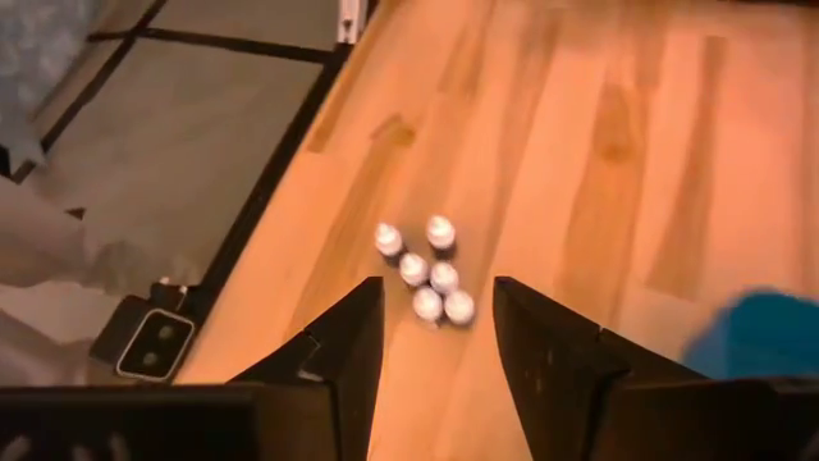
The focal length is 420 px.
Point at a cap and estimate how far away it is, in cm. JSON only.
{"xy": [428, 305], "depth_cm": 24.6}
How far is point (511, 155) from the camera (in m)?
0.328
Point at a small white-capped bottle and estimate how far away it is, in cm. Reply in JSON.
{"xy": [439, 226], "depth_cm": 26.2}
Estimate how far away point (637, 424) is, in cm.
5.2
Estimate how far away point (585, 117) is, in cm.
33.2
